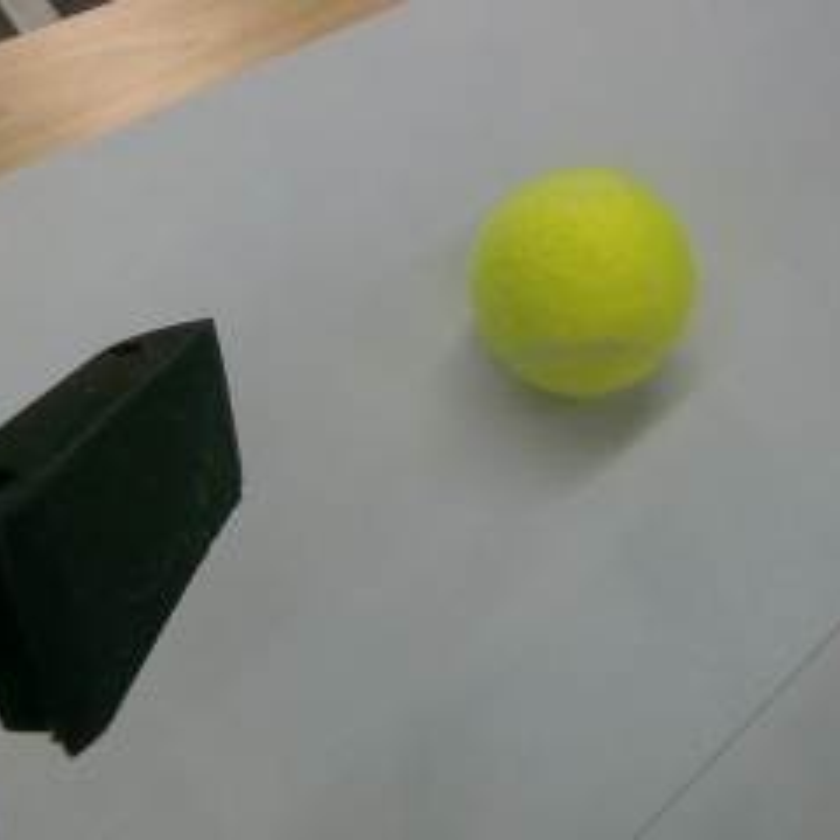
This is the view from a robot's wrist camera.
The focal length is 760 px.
Operator: Hey, how wide's the tennis ball located at (x=582, y=267)? Reply in plain English.
Robot: Looks like 2.4 inches.
Operator: Depth estimate for the tennis ball located at (x=582, y=267), please. Reply in plain English.
Robot: 7.7 inches.
